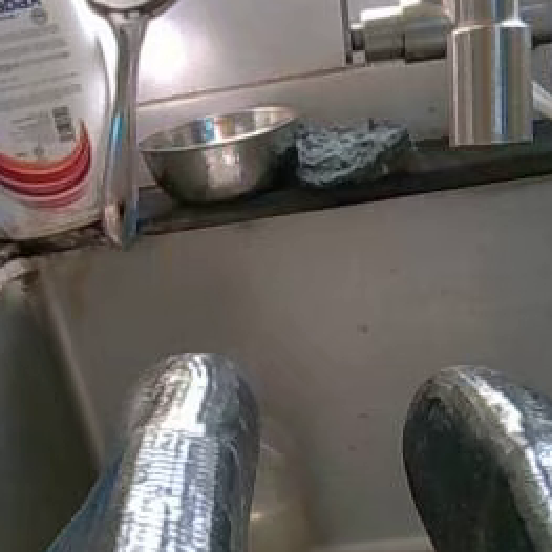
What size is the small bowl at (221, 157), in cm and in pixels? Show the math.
Real size ≈ 7.4 cm
Edge pixels: (152, 171), (294, 143)
Apparent size = sqrt((294 - 152)^2 + (171 - 143)^2) = 145 px
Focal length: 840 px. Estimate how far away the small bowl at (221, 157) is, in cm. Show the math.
Distance from the camera = focal length * real size / apparent size = 840 * 7.4 / 145 = 42.9 cm
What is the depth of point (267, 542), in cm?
44.3
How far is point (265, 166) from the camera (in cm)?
42.7
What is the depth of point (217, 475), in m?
0.07
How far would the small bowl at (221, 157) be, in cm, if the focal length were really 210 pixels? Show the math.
Distance from the camera = focal length * real size / apparent size = 210 * 7.4 / 145 = 10.7 cm
